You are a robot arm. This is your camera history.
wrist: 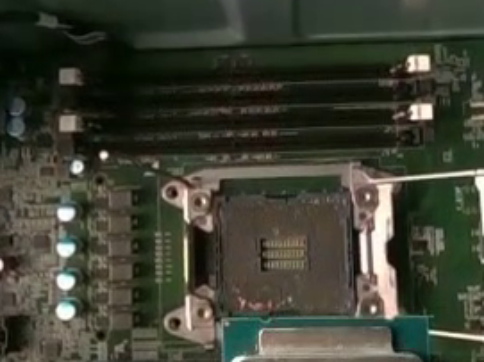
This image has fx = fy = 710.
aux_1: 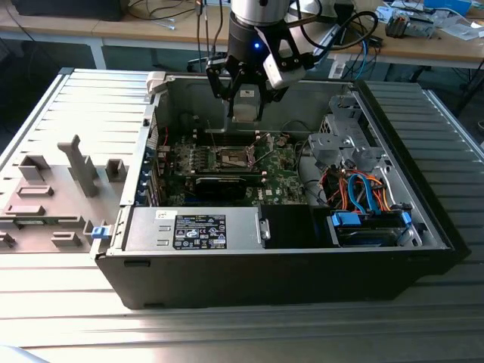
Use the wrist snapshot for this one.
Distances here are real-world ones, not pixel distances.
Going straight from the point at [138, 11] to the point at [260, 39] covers 0.06 meters.
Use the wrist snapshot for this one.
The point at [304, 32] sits 0.29 meters from the camera.
